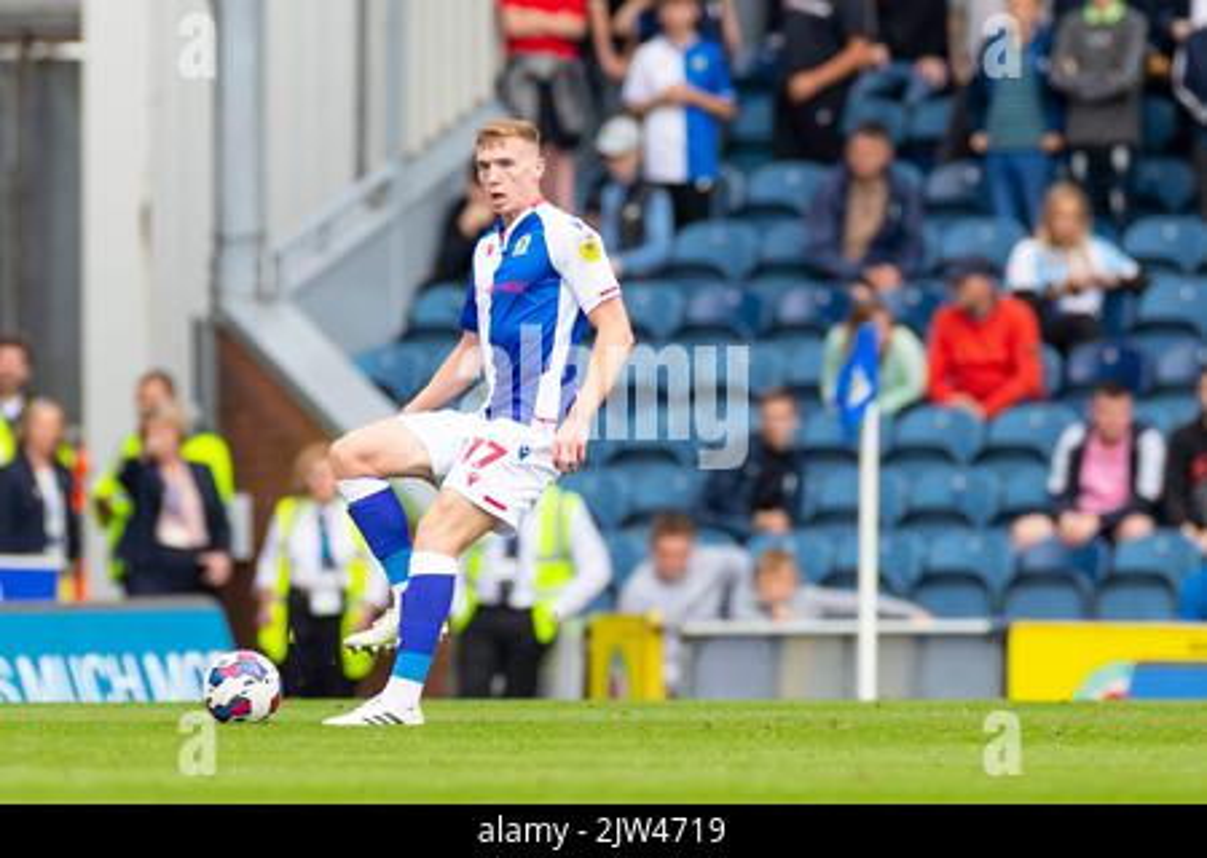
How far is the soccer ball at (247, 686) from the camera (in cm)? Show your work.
Edges: (203, 686), (281, 686)
True span ≈ 27.1 cm
Span in pixels = 281 - 203 = 78 px
Focal length ≈ 4040 px
Depth = focal length * true span / span in pixels = 4040 * 27.1 / 78 = 1403.6 cm
